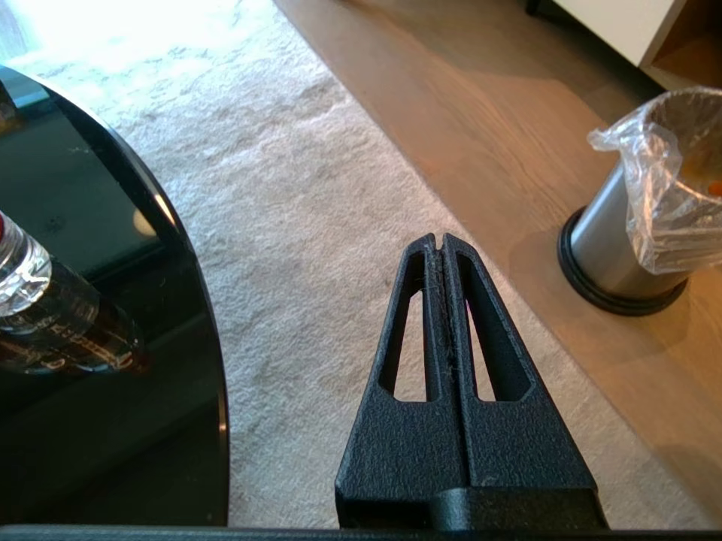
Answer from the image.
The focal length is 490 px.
| 3D dist the spot at (131, 234) to the spot at (652, 46) | 96.6 centimetres |
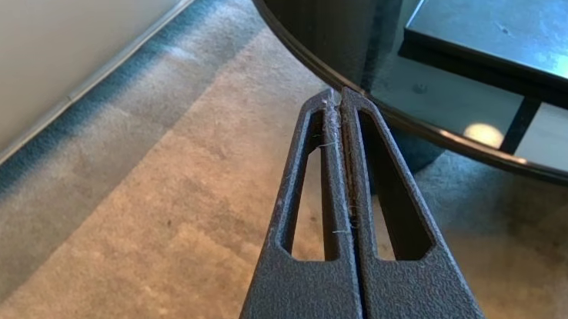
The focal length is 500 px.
| 3D dist the spot at (231, 171) to the spot at (158, 304) | 30.5 centimetres |
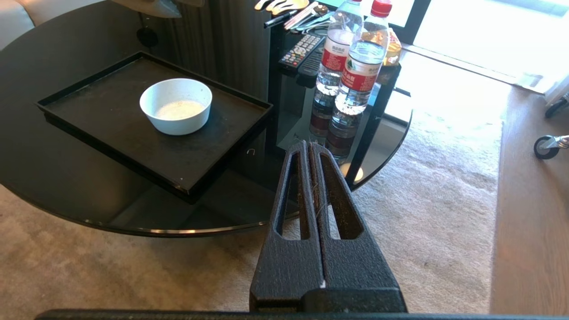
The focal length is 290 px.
| 3D dist the spot at (480, 36) to the spot at (106, 45) | 196.5 centimetres |
